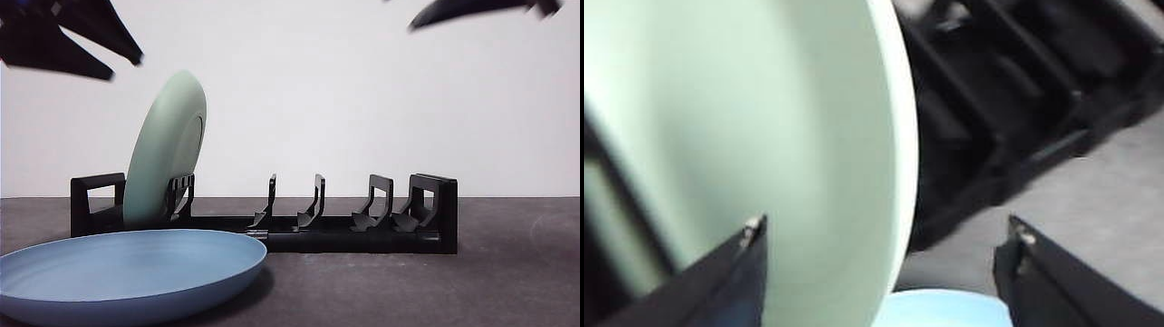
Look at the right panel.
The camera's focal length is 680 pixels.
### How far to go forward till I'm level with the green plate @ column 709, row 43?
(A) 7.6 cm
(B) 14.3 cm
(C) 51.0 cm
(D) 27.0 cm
(B)

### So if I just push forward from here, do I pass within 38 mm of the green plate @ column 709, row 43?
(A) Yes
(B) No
(B)

